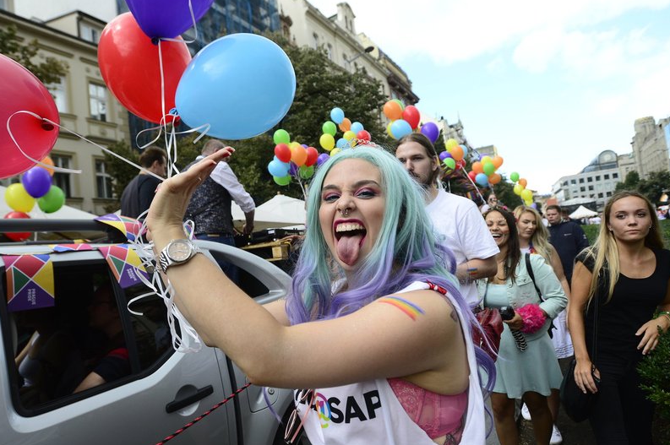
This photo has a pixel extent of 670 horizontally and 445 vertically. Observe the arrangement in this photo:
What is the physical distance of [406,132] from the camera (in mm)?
6255

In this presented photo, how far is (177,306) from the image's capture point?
3.66 feet

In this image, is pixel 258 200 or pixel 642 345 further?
pixel 258 200

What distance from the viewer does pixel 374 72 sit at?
42.1 metres

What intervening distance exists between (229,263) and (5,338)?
1535mm

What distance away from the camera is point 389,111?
6648mm

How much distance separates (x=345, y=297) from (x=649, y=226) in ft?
7.68

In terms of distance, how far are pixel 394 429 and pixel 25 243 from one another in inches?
80.9

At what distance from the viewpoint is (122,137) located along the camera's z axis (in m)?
20.2

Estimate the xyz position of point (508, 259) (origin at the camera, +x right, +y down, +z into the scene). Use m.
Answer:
(1.35, 0.30, 3.56)

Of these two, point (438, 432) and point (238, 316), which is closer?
point (238, 316)

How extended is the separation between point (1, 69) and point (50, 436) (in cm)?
136

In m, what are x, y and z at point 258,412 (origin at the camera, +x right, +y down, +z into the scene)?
(-0.42, 1.05, 2.40)

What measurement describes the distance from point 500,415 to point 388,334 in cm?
246

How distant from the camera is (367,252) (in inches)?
49.9

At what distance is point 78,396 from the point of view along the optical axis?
1.71m

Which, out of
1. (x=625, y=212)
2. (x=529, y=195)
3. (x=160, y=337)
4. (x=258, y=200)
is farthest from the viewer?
(x=258, y=200)

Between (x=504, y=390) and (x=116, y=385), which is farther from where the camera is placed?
(x=504, y=390)

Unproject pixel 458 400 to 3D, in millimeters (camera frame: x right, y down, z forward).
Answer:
(305, 443, 1102)

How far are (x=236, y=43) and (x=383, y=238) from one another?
99 cm

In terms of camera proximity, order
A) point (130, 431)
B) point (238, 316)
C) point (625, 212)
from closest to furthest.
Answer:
1. point (238, 316)
2. point (130, 431)
3. point (625, 212)

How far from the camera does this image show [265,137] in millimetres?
18340

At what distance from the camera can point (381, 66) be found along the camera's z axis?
4323 centimetres
